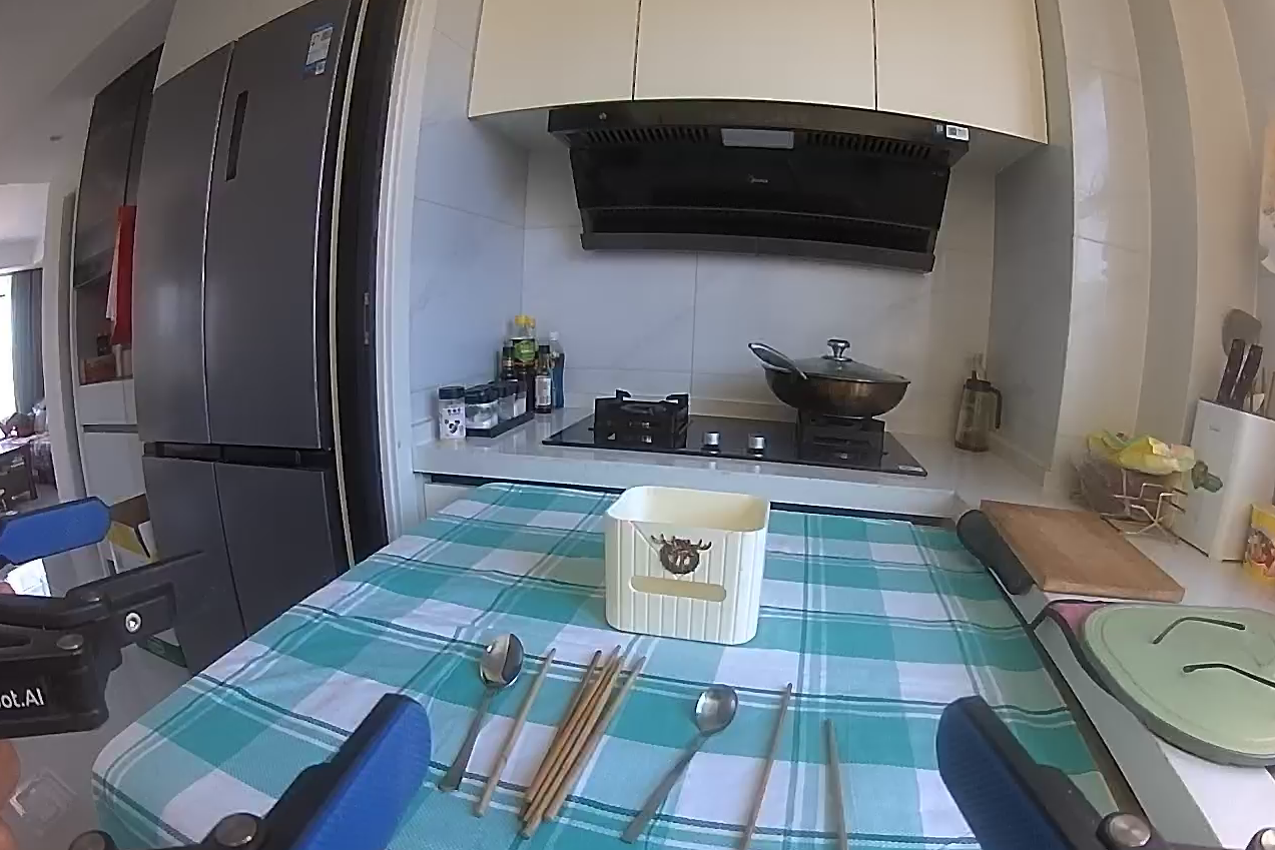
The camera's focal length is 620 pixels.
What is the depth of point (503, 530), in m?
0.903
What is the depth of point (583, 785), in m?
0.414
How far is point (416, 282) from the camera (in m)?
1.063
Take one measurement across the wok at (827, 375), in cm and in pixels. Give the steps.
True span ≈ 30.3 cm
Opposite edges: (764, 368), (909, 386)
Span in pixels = √((909 - 764)² + (386 - 368)²) = 146 px
